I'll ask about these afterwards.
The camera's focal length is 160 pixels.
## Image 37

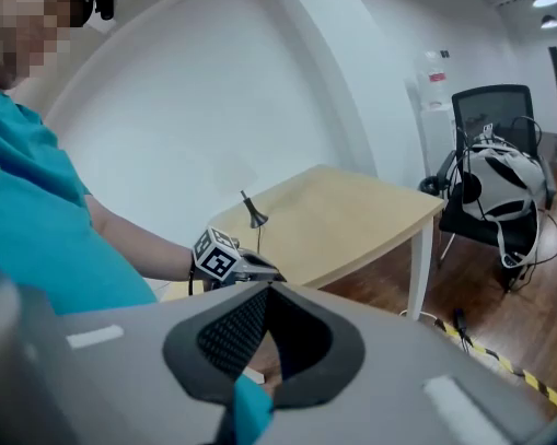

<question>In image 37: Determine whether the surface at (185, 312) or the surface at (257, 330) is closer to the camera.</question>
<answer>the surface at (185, 312)</answer>
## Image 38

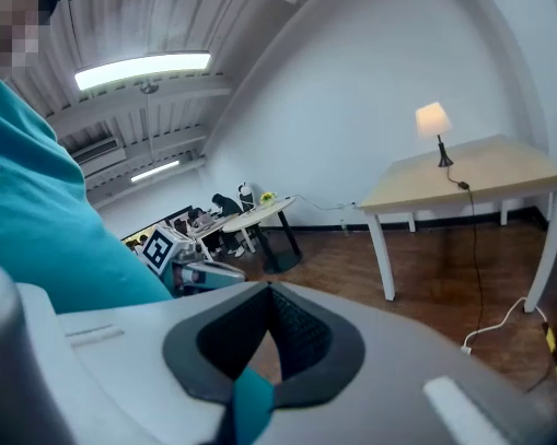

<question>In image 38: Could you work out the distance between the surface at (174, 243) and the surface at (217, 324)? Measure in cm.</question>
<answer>25.2 cm</answer>
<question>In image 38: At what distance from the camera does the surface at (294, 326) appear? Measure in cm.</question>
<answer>8.6 cm</answer>
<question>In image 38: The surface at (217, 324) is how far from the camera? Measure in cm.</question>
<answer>6.7 cm</answer>
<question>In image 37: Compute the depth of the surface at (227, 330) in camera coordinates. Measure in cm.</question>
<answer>7.0 cm</answer>
